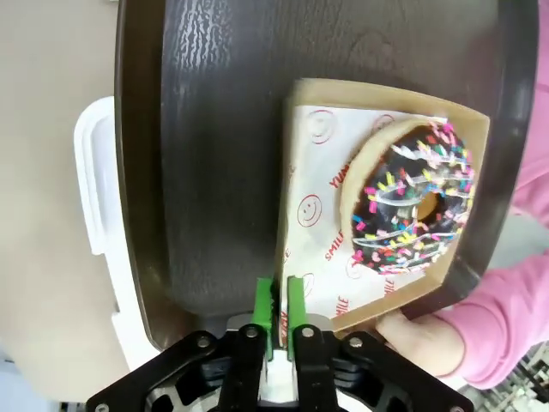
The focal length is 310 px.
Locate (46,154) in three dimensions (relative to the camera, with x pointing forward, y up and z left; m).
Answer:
(0.287, 0.069, 0.265)

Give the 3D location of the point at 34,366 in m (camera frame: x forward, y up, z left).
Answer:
(0.392, -0.278, 0.439)

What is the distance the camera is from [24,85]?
24.5 cm

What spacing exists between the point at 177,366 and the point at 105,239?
11.89 inches

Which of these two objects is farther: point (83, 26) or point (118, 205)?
point (118, 205)

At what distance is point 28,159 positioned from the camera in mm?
280

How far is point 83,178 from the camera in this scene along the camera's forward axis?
29.0 cm

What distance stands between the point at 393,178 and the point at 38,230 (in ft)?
1.32

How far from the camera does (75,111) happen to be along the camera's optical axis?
281 mm

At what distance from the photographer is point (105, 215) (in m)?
0.33

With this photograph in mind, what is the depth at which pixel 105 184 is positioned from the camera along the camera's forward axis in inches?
12.43

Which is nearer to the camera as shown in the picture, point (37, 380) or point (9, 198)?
point (9, 198)

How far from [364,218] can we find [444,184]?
0.167 ft

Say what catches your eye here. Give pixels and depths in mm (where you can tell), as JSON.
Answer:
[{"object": "sprinkled donut", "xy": [385, 228], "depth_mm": 149}, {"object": "dark serving tray", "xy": [214, 129]}, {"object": "paper tray", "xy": [310, 207]}]

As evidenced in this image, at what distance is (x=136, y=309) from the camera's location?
1.295 ft

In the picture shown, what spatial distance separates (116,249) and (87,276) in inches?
2.85

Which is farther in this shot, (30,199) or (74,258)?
(74,258)

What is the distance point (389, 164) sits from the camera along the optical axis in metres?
0.14
